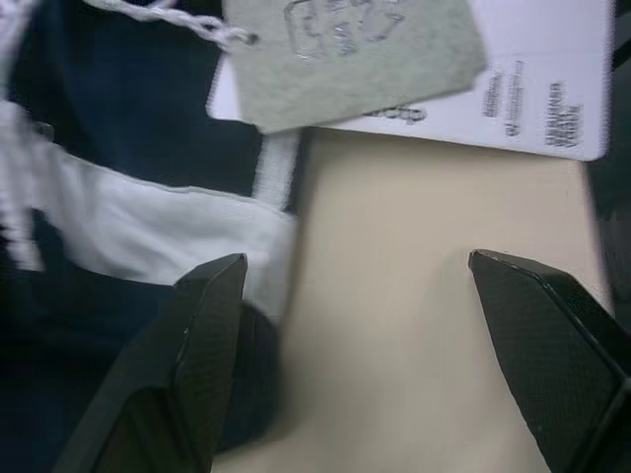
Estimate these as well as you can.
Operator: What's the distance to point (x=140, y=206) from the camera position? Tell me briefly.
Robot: About 118 mm from the camera.
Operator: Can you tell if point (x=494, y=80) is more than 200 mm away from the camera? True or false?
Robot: False.
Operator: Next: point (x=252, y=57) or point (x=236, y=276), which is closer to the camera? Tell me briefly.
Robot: Point (x=236, y=276), it seems.
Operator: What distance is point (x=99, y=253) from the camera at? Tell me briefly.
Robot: Its depth is about 120 mm.
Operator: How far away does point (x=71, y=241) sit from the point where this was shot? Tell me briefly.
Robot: Estimated at 117 mm.
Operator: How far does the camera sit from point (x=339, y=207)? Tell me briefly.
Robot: Somewhere near 126 mm.
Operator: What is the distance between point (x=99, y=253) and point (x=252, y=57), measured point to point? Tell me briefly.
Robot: Best guess: 77 mm.
